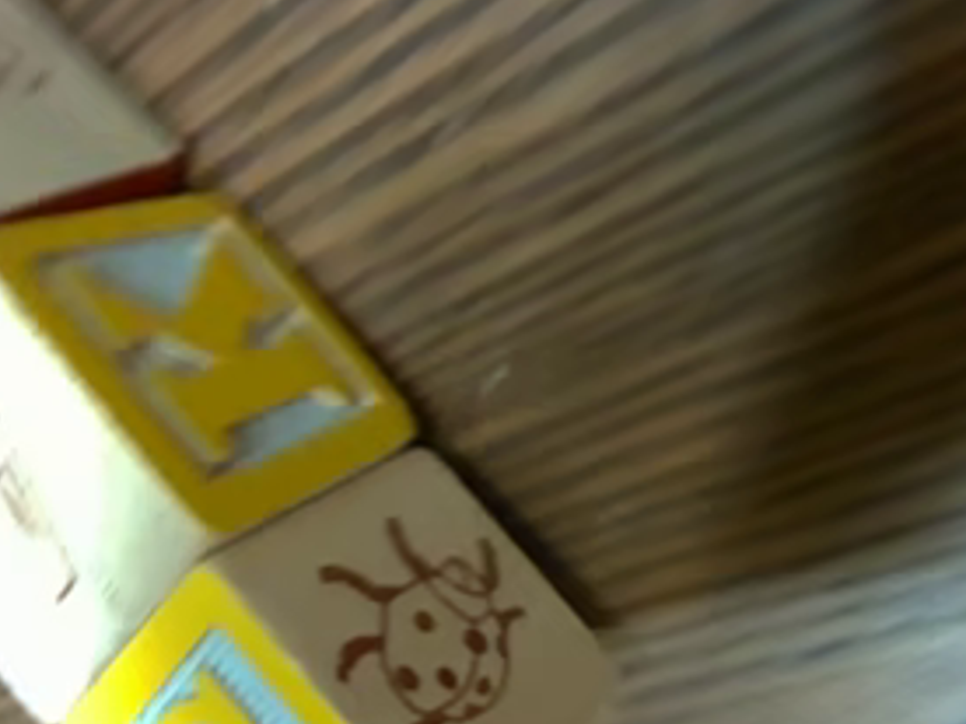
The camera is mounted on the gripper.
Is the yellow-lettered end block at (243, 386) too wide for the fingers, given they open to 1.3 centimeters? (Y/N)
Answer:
Y.
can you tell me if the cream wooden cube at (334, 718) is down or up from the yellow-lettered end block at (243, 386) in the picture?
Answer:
Down.
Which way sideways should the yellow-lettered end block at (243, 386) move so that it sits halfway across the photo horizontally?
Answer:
Right.
